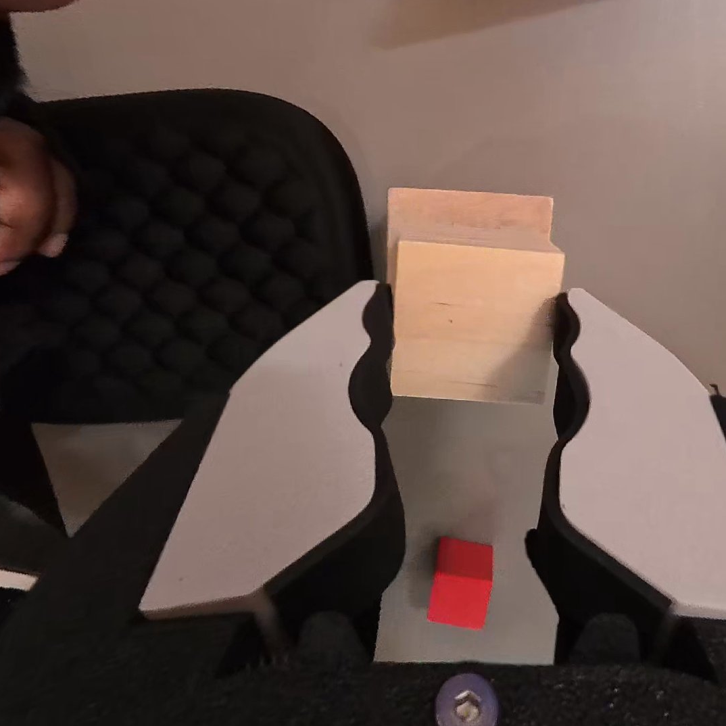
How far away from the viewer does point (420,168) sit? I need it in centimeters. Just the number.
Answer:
20.8
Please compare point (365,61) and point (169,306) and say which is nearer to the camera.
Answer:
point (365,61)
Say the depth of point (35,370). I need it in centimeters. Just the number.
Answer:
25.5
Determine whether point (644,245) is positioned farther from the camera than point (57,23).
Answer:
no
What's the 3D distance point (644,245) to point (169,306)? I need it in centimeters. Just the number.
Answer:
18.8
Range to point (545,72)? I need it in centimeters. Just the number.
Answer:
18.5
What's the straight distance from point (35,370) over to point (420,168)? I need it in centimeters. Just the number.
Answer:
17.7
